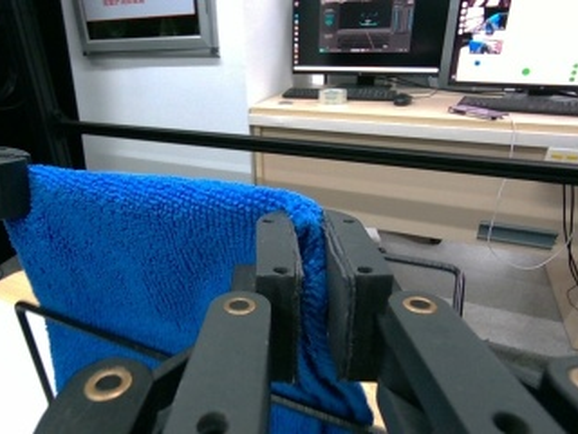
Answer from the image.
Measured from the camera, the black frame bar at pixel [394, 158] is 984 millimeters away.
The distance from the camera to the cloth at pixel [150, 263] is 147 millimeters.
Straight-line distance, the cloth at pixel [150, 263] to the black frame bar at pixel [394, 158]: 907 millimeters.
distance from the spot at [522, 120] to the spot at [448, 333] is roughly 1317 millimeters
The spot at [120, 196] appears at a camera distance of 139 millimeters.
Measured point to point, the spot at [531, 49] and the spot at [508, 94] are 159 millimeters apart.
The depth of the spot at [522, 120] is 1167 millimeters.
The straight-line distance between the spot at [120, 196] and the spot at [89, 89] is 1827 millimeters.
